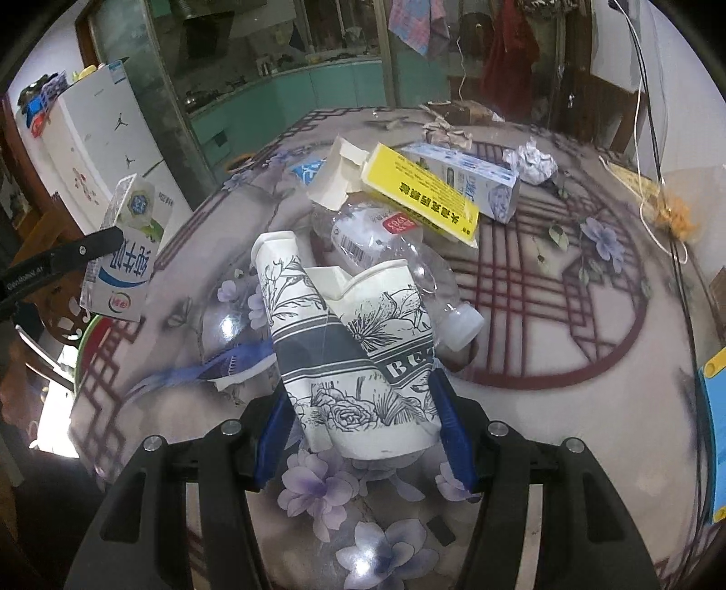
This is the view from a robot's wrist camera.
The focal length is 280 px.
> Say which is more distant from the camera: the spot at x=396, y=410 or the spot at x=136, y=361.
the spot at x=136, y=361
> Compute the depth of the spot at x=147, y=343 in camera coordinates. I need it in centimeters.
approximately 24.3 centimetres
> What's the depth to the spot at x=198, y=315? I need it in centimeters.
approximately 25.4 centimetres
> Please determine how far apart the spot at x=396, y=410 and the spot at x=231, y=397 are. I need it in centimeters.
approximately 16.3 centimetres
> Can you tell how far the spot at x=583, y=293 is from the camera? I need it in centimeters.
approximately 20.9 centimetres
